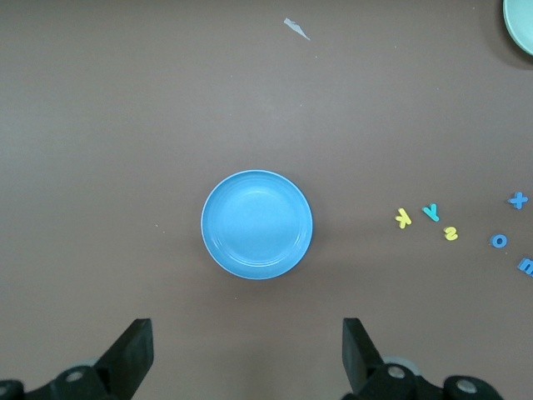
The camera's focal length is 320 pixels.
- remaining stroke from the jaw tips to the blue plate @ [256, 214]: 426 mm
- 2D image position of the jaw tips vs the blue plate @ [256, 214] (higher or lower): lower
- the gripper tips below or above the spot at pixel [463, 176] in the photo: below
